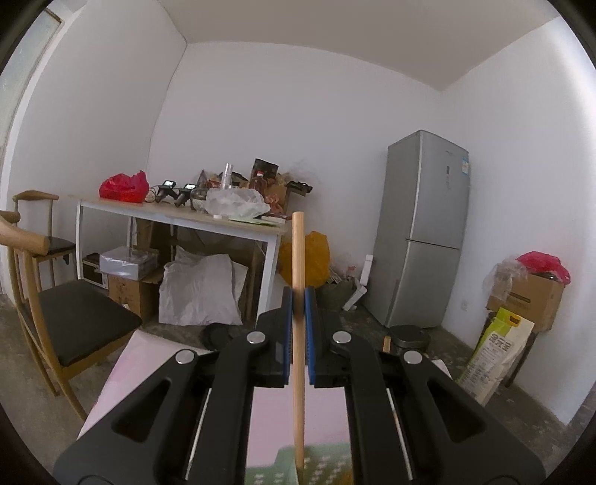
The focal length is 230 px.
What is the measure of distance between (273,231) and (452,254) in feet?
5.243

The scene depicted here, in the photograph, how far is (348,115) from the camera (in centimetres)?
202.5

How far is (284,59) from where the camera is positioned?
194.7 centimetres

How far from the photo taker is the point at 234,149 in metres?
2.002

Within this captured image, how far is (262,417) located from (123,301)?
1.171 meters

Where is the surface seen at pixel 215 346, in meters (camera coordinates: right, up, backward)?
(-0.463, -0.598, -1.101)

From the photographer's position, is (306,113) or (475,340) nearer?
(475,340)

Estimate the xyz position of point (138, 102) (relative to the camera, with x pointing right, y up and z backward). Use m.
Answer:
(-1.574, 1.320, -1.522)

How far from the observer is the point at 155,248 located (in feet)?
5.180

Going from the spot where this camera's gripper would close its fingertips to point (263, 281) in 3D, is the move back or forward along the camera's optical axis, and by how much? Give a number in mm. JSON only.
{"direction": "forward", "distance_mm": 734}

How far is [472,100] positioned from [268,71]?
216.7 centimetres

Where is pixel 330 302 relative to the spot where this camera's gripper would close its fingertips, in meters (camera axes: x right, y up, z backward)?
(0.261, -0.499, -1.706)

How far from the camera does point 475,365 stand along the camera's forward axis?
2.582 ft

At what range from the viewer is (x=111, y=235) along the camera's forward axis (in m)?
1.537

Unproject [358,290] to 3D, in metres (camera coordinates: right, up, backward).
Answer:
(0.529, -0.480, -1.981)

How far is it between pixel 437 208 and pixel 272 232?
1.390 m

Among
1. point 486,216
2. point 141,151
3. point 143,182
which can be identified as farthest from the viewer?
point 141,151

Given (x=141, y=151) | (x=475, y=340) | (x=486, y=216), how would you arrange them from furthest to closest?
(x=141, y=151)
(x=486, y=216)
(x=475, y=340)

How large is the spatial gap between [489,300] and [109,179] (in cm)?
229.5

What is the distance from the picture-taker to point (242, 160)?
201.5 cm

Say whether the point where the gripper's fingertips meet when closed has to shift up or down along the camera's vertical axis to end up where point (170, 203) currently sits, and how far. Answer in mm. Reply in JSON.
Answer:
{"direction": "up", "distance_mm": 247}

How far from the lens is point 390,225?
1.885 meters

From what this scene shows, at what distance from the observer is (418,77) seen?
197.2cm

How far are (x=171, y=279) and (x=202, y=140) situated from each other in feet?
4.826

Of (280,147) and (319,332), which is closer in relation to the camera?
(319,332)

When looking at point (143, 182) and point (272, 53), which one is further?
point (272, 53)

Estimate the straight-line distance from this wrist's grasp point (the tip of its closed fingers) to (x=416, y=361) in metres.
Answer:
0.079
